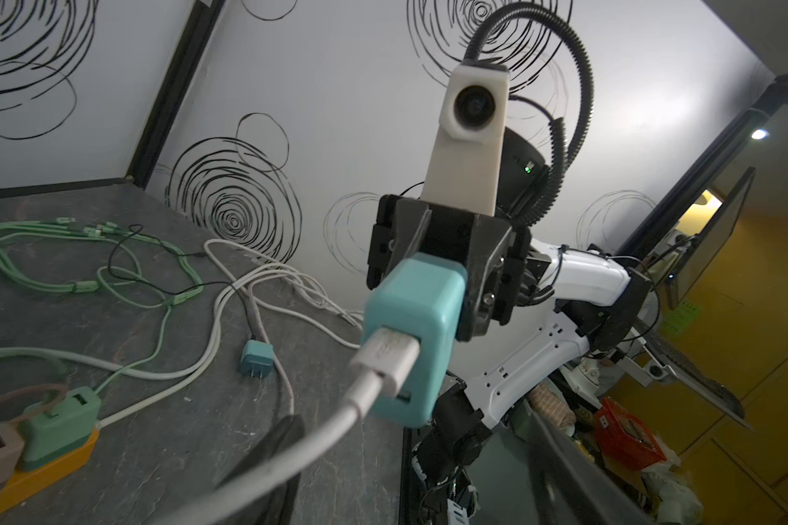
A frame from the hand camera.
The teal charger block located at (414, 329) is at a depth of 9 cm.
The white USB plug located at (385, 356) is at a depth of 8 cm.
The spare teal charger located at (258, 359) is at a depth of 47 cm.
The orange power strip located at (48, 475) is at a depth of 26 cm.
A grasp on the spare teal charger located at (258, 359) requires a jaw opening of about 5 cm.
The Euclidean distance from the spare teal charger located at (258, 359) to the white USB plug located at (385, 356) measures 48 cm.
